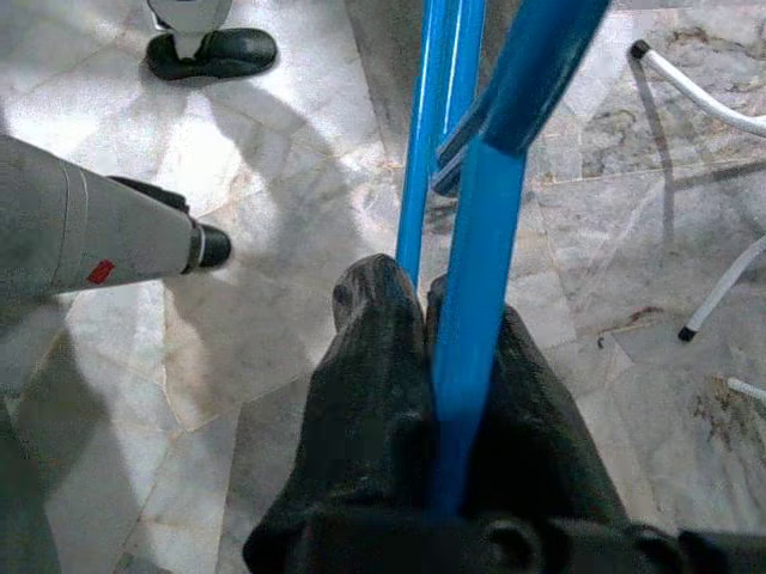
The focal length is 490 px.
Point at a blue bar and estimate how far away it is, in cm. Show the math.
Location: (493, 173)
Endpoints: (442, 512), (496, 151)
Span in pixels = √((496 - 442)² + (512 - 151)²) = 365 px
Real span ≈ 4.3 cm
Distance from the camera = focal length × real span / span in pixels = 490 × 4.3 / 365 = 5.8 cm
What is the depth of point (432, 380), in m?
0.06
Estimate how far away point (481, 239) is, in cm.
6.1
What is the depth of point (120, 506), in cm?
66.2
